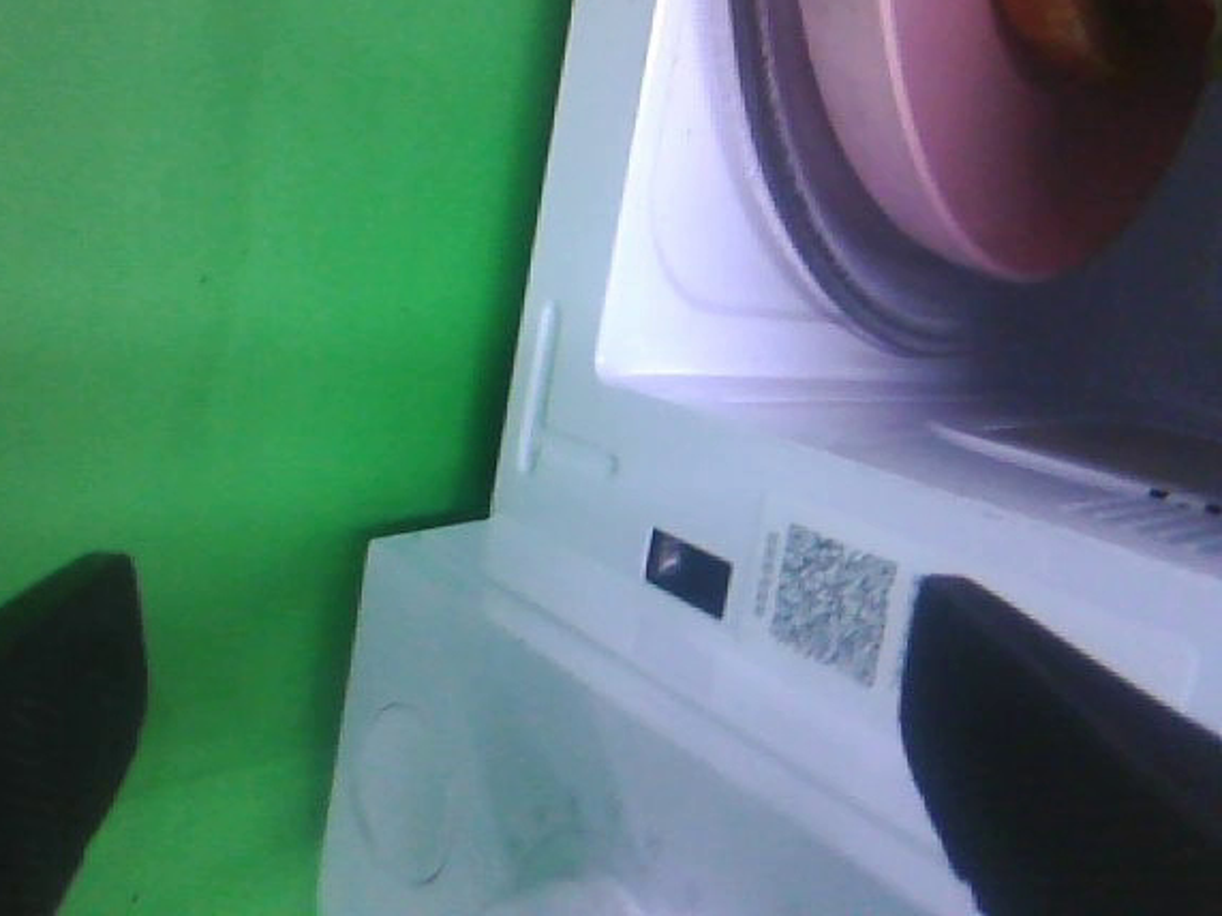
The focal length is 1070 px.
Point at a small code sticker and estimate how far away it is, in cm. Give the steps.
Position in the image: (837, 604)
Edges: (765, 577), (884, 625)
Size in the image = sqrt((884 - 765)**2 + (625 - 577)**2) = 128 px
Physical size ~ 2.4 cm
Depth = focal length * physical size / size in the image = 1070 * 2.4 / 128 = 20.1 cm
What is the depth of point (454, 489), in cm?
27.3
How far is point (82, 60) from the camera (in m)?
0.20
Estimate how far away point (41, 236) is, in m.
0.20
